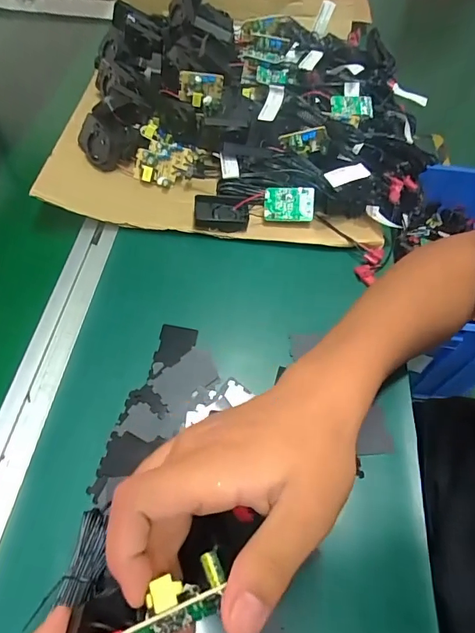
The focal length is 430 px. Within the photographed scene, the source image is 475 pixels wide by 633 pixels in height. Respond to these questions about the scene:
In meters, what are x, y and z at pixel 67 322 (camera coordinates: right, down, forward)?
(-0.162, 0.004, 0.402)

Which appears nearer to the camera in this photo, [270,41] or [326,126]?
[326,126]

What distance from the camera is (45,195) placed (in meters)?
0.43

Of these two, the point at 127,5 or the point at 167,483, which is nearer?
the point at 167,483

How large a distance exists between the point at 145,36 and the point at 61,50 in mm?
306

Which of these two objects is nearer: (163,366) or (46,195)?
(163,366)

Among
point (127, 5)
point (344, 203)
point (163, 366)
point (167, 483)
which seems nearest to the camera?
point (167, 483)

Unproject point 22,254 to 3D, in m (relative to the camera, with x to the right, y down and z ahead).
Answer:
(-0.525, -0.154, 1.019)

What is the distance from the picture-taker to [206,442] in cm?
22.6

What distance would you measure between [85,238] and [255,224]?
0.19 meters

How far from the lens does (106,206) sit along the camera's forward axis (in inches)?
18.01

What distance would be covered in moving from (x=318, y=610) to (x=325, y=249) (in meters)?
0.32

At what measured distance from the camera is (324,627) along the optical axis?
11.83 inches

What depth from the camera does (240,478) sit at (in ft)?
0.68

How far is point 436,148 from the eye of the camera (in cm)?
175.2

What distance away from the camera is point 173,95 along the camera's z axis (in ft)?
1.69

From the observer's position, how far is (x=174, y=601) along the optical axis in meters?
0.19

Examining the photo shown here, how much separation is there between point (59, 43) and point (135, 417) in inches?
29.76

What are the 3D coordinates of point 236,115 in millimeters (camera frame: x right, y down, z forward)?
(-2, -252, 523)

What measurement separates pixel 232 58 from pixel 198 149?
0.13 m

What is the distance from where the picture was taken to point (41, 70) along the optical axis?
0.79 m

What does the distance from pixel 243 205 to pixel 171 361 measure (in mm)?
200

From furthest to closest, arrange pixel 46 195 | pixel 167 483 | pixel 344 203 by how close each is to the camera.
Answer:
pixel 344 203 → pixel 46 195 → pixel 167 483
